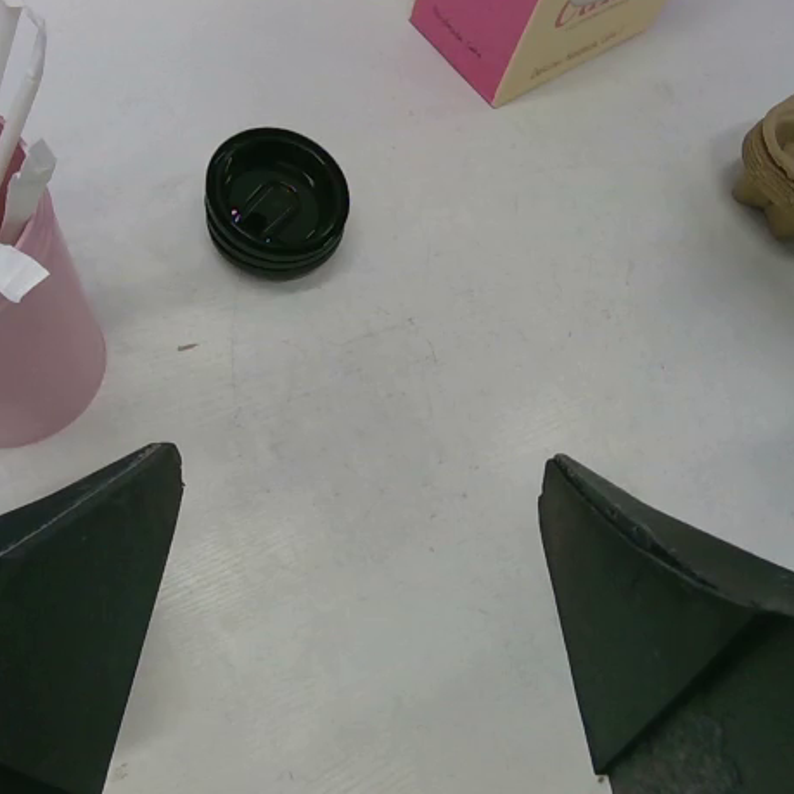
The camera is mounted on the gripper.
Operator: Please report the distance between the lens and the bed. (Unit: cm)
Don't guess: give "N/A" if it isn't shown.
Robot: N/A
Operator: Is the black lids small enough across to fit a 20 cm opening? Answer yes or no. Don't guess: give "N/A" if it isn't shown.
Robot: Yes
